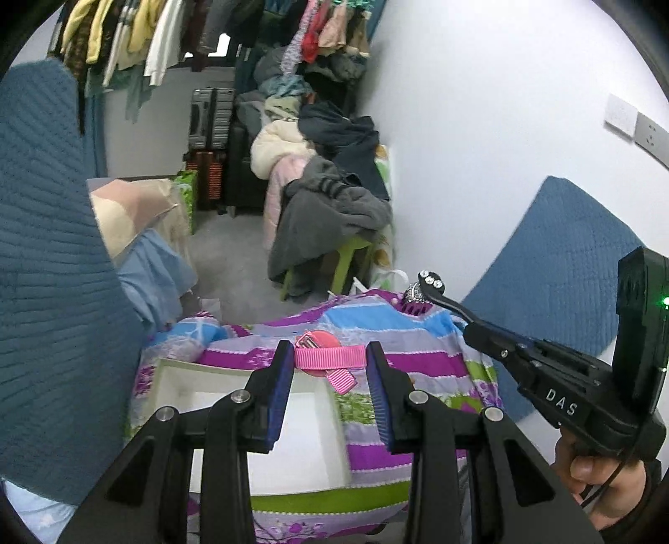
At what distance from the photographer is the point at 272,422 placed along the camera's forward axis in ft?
0.240

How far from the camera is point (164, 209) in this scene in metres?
0.505

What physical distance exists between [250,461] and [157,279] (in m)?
0.447

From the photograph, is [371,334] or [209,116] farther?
[209,116]

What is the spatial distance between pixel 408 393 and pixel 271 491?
1.159ft

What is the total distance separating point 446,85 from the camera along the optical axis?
25.92 inches

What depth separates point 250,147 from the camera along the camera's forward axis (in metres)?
1.329

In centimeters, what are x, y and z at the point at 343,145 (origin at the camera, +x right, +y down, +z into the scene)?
(6.2, -59.8, 103.0)

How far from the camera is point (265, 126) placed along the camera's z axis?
1227 millimetres

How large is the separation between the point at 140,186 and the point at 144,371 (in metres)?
0.389

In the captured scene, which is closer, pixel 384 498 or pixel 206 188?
pixel 384 498

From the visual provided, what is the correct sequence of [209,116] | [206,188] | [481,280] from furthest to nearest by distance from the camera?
[206,188] → [209,116] → [481,280]

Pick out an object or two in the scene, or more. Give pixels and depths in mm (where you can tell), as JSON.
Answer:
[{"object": "pink ribbon hair clip", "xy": [330, 357], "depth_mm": 121}, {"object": "small sparkly trinket", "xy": [415, 295]}]

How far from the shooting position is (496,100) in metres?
0.482

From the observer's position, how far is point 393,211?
1059 millimetres

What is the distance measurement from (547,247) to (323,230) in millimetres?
656

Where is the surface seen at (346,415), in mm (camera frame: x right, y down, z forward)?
(30, 225, 390)

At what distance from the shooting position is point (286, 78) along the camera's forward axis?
115.4cm
